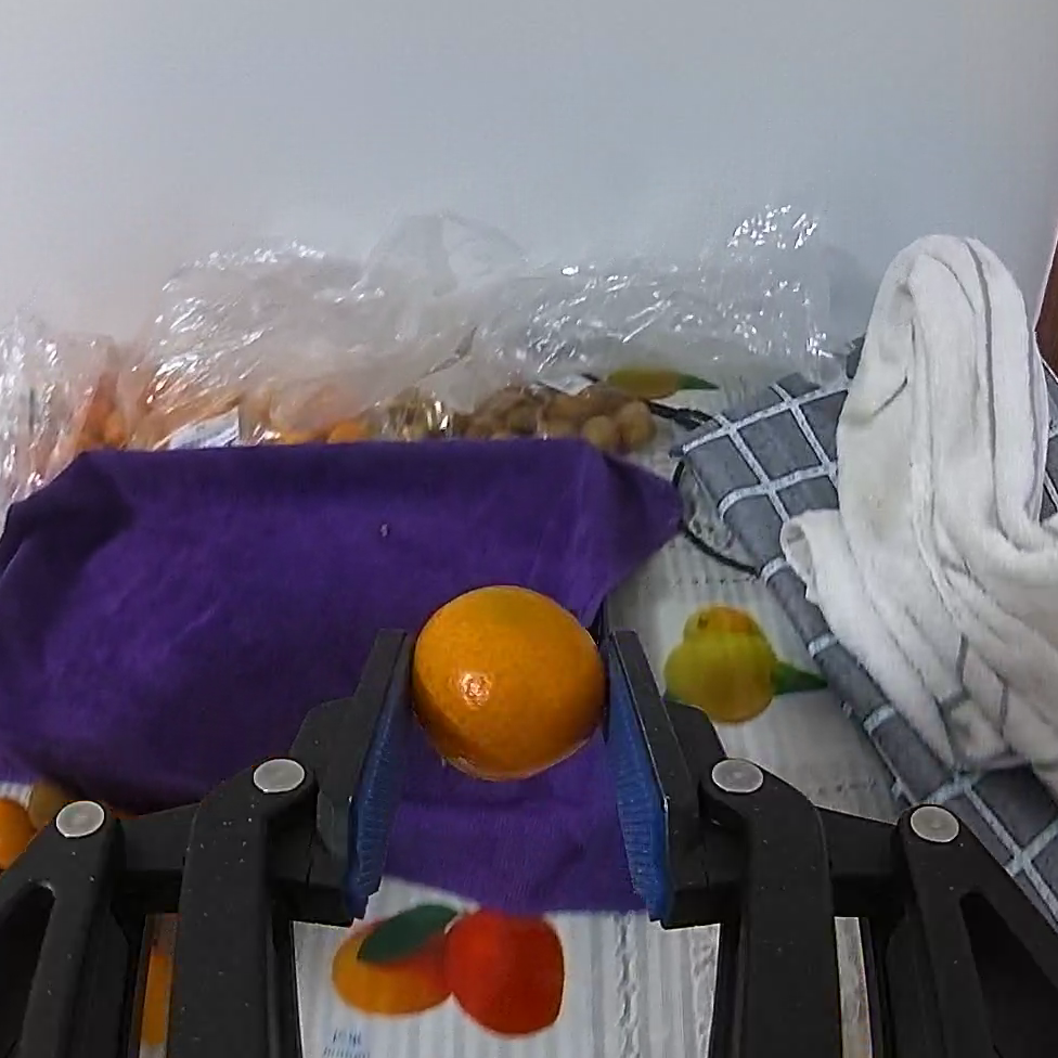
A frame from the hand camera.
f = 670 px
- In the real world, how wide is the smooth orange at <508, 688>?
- 1.2 inches.
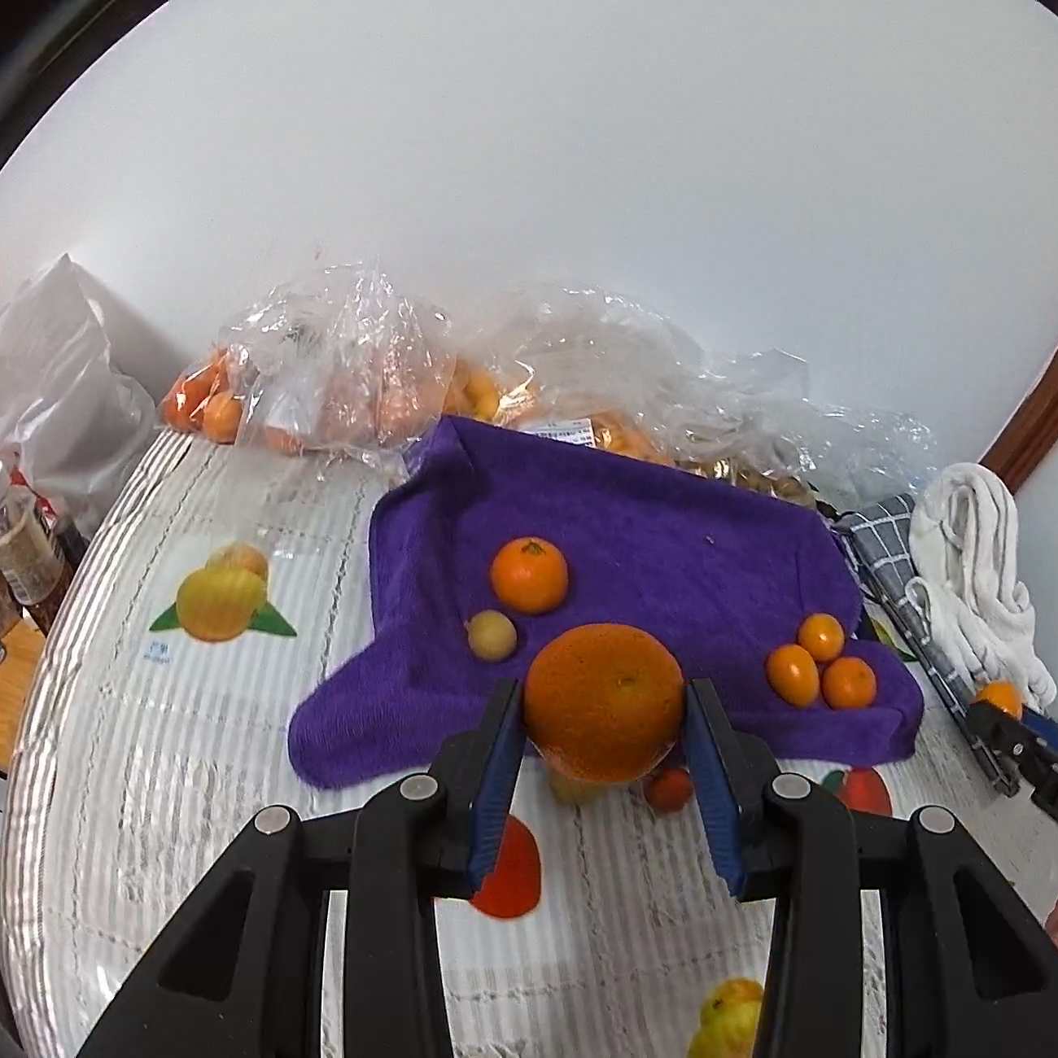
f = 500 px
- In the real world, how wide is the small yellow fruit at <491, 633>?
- 1.0 inches.
